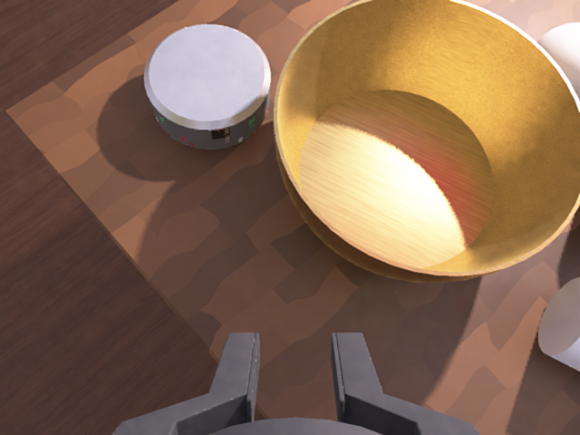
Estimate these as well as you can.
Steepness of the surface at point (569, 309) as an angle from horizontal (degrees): 90
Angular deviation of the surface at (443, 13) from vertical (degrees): 3
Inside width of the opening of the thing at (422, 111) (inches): 6.9
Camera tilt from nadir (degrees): 20
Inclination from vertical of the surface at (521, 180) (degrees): 21
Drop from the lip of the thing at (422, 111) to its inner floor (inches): 2.8
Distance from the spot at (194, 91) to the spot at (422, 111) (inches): 6.6
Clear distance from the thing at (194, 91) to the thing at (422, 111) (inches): 0.8
